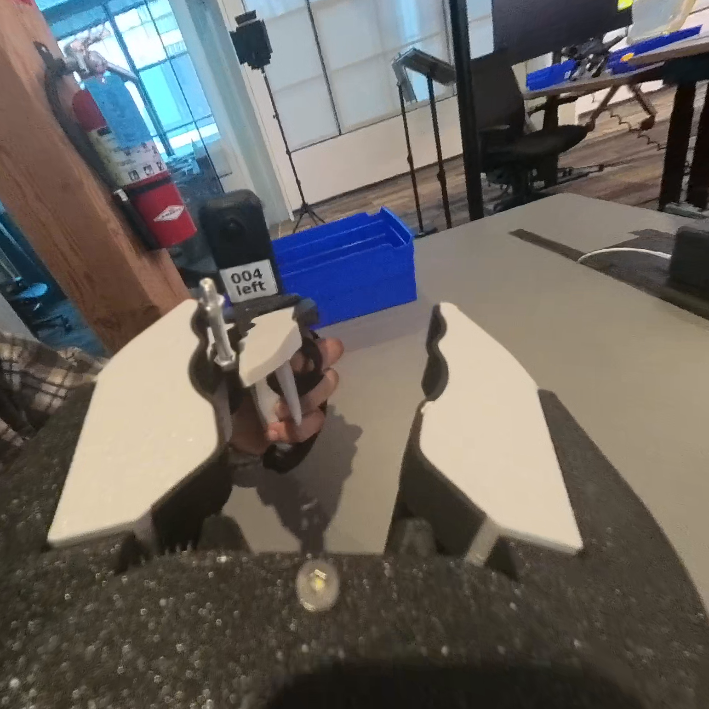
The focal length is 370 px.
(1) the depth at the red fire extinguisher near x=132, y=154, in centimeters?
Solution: 62.6cm.
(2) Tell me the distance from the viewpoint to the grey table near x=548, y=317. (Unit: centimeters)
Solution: 45.5cm.
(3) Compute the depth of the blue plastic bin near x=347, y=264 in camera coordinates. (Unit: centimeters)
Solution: 50.1cm.
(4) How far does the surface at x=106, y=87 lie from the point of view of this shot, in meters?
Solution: 0.569m.
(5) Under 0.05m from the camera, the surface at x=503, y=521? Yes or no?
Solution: No.
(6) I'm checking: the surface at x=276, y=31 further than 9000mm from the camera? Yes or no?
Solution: No.
